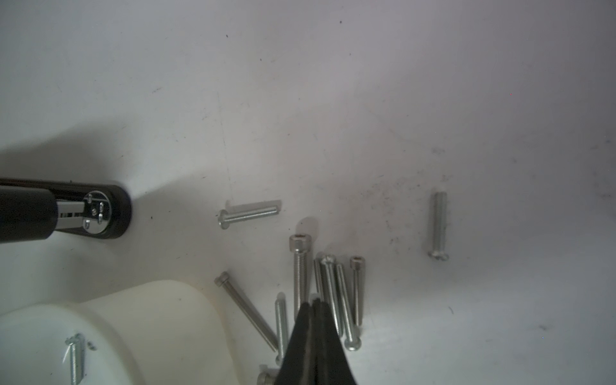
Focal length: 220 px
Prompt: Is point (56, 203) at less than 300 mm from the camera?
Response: yes

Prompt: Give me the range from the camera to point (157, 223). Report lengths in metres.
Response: 0.151 m

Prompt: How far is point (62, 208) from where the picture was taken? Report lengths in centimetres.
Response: 12.6 cm

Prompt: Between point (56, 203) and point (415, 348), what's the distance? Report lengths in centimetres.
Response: 21.2 cm

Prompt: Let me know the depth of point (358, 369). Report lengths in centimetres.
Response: 12.2 cm

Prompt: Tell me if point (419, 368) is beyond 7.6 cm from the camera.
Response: yes

